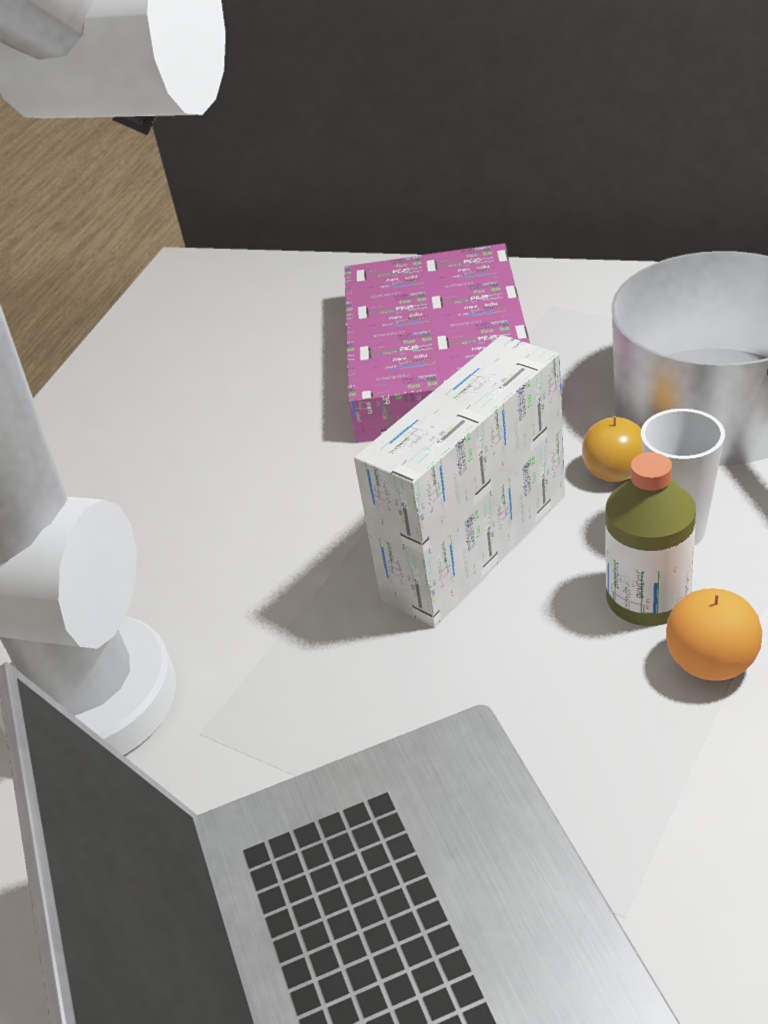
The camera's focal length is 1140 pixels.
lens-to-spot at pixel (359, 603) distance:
100 centimeters
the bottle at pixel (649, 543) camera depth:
88 centimeters
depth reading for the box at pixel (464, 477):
92 centimeters
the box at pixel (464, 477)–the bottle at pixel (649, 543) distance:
15 centimeters
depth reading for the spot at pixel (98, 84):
71 centimeters
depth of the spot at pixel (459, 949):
74 centimeters
